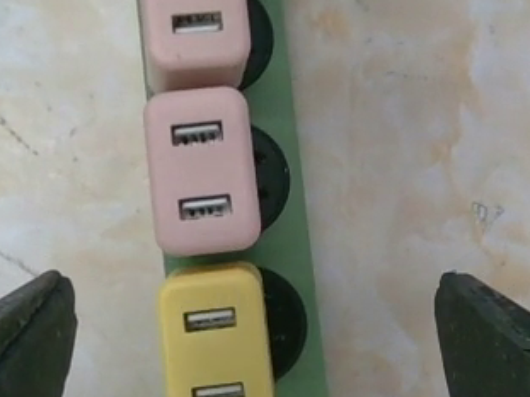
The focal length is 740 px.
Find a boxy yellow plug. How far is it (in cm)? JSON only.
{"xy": [210, 299], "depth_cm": 17.5}
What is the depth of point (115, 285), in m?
0.25
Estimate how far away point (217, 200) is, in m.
0.18
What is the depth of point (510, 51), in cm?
27.2
